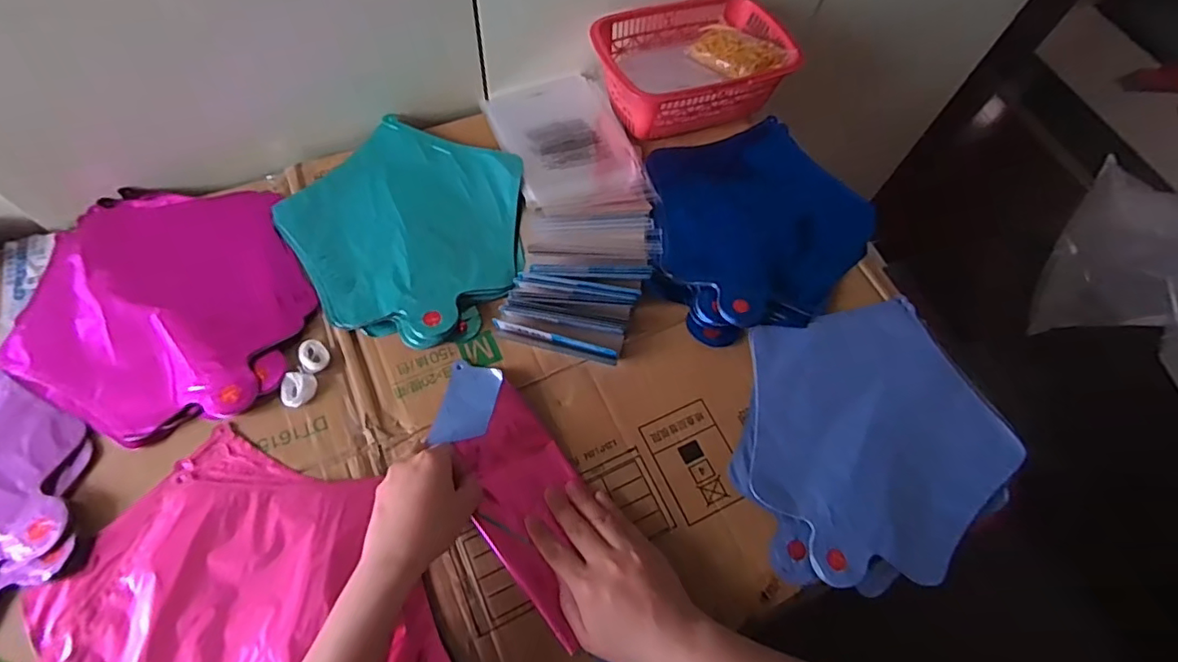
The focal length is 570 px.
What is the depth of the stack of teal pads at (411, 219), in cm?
55.1
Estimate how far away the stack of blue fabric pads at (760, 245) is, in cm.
58.2
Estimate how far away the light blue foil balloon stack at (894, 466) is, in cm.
50.1
